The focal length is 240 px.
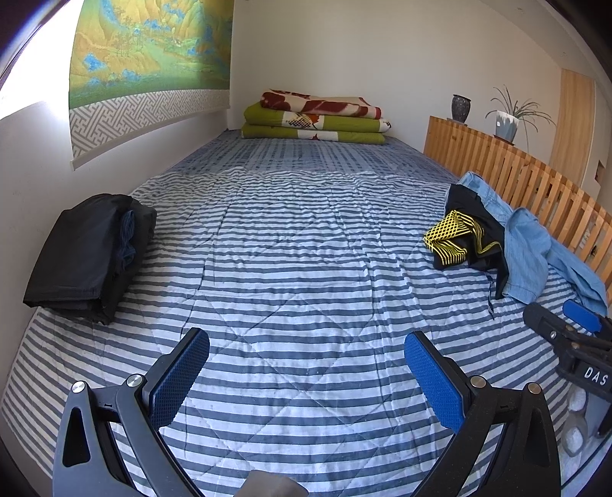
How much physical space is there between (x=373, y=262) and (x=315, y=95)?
1682 mm

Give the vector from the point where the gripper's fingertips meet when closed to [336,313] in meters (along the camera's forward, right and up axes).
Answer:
(0.192, 0.043, -0.041)

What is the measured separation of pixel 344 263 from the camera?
401mm

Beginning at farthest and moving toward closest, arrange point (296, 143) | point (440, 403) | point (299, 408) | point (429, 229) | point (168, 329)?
point (296, 143) → point (429, 229) → point (168, 329) → point (299, 408) → point (440, 403)

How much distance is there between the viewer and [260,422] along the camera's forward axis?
201 millimetres

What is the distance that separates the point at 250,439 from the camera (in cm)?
18.6

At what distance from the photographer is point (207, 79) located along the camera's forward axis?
3.198ft

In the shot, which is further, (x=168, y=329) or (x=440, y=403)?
(x=168, y=329)

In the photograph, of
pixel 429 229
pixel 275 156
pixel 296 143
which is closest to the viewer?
pixel 429 229

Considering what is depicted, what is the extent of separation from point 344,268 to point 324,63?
5.837ft

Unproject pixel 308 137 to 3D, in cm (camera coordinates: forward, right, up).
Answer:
(129.3, 1.4, 73.7)

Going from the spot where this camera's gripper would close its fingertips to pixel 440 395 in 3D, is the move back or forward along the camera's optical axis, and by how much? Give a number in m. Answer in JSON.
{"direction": "back", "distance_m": 0.063}

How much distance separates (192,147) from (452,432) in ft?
4.706

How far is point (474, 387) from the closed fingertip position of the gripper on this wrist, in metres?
0.094

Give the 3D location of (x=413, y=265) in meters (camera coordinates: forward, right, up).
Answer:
(0.405, 0.199, -0.012)

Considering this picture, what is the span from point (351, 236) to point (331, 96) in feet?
5.271

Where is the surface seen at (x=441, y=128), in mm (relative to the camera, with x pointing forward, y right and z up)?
(1098, 824, 795)

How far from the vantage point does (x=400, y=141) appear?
1.630 m

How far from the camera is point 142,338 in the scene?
261 mm

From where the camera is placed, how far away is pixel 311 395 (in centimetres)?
23.1

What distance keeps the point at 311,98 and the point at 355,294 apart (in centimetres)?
145.1

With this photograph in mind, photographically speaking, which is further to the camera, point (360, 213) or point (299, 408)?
point (360, 213)

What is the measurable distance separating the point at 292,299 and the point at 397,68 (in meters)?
2.016

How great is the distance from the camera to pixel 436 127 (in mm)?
1152

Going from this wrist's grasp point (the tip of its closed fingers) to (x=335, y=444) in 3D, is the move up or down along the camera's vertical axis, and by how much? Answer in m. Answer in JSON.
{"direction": "down", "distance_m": 0.153}

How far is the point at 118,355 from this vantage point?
0.757ft

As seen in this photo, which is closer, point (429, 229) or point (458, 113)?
point (429, 229)
